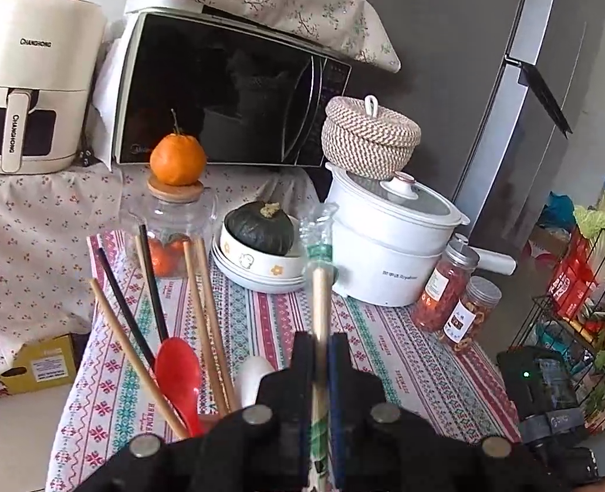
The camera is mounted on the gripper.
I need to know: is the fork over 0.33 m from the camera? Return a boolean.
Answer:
I can't spot any fork.
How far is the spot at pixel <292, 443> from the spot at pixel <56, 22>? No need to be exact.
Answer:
around 0.60 m
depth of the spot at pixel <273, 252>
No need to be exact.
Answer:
around 0.51 m
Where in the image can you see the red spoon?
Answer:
<178, 374>
